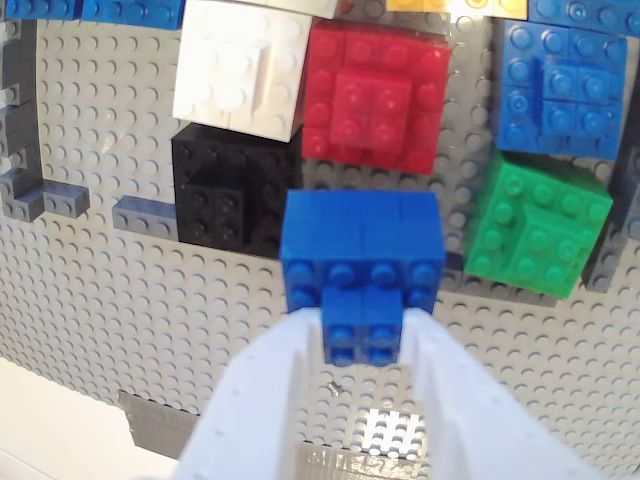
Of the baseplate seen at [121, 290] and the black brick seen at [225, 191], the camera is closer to the black brick.
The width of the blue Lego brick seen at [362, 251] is 3.3 cm.
